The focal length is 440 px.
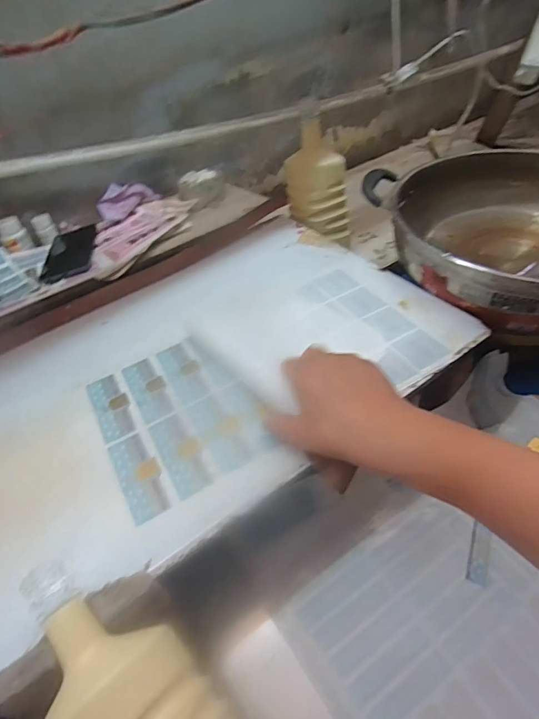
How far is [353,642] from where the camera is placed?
414 mm

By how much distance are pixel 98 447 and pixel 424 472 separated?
31.6cm

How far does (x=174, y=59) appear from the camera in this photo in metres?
0.749

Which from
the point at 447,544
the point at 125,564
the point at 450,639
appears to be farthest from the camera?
the point at 447,544

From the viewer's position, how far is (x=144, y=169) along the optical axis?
0.818 metres

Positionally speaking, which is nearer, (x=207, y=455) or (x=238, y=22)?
(x=207, y=455)

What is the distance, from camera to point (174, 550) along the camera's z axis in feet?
1.200

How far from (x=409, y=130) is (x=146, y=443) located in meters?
1.191

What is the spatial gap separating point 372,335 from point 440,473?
228 mm

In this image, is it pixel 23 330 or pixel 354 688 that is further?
pixel 23 330

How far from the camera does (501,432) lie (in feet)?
1.834

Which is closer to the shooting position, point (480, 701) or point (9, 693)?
point (9, 693)

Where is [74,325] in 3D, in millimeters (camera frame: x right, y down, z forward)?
(-261, -45, 593)

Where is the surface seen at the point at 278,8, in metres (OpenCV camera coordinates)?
(0.016, -0.631, 0.794)

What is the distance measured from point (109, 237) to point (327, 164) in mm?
371

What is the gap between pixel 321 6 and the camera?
2.733 feet

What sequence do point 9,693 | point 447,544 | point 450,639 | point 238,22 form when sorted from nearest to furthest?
point 9,693 < point 450,639 < point 447,544 < point 238,22

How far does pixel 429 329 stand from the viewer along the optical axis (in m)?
0.505

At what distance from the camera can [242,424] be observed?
0.446 meters

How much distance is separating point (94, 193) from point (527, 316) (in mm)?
730

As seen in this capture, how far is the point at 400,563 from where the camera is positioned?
0.462 meters

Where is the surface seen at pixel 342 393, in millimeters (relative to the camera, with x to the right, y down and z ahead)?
(59, 27, 357)

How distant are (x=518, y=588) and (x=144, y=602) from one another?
1.140 ft
